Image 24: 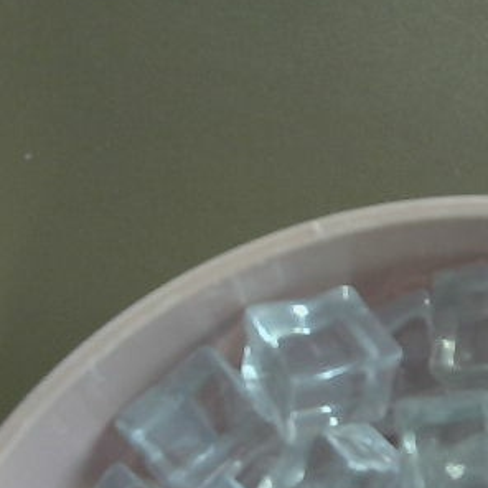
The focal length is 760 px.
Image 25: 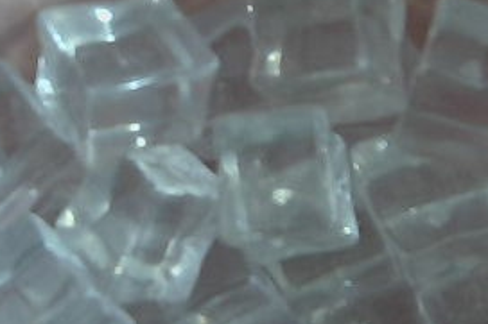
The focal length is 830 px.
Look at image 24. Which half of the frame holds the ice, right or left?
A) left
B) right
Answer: B) right
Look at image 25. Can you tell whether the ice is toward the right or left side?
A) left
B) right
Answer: A) left
